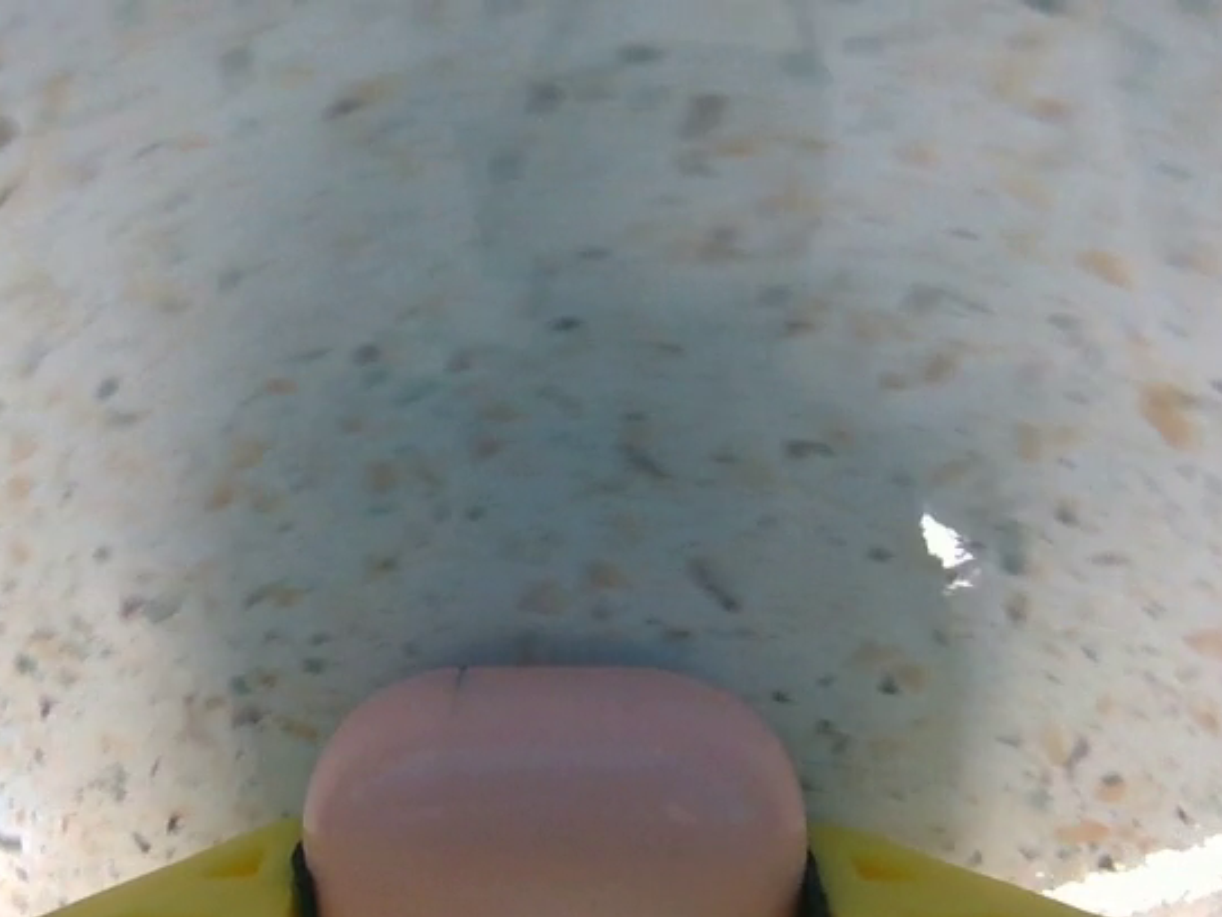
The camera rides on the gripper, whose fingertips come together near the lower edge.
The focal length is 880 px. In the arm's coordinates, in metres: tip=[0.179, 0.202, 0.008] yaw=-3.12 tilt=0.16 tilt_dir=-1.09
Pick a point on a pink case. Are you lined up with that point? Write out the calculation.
Pink case: pixel (551, 875)
Where the gripper would land: (566, 875)
Gap right in the image ≈ 0.000 m
Gap up in the image ≈ 0.013 m
Image right, in the arm's axes = (cos(yaw), sin(yaw)) = (cos(-3.12), sin(-3.12)) = (-1.000, -0.022)
Image up, in the arm's axes = (-sin(yaw), cos(yaw)) = (0.022, -1.000)
Move = gap right * image right + gap up * image up = 0.000 * (-1.000, -0.022) + 0.013 * (0.022, -1.000) = (0.000, -0.013) m
Goal = tip + move = (0.179, 0.202) + (0.000, -0.013) = (0.179, 0.189) m
Distance to move = sqrt(0.000^2 + (-0.013)^2) = 0.013 m
Lined up (within 0.02 m)? 0.013 < 0.02, so yes
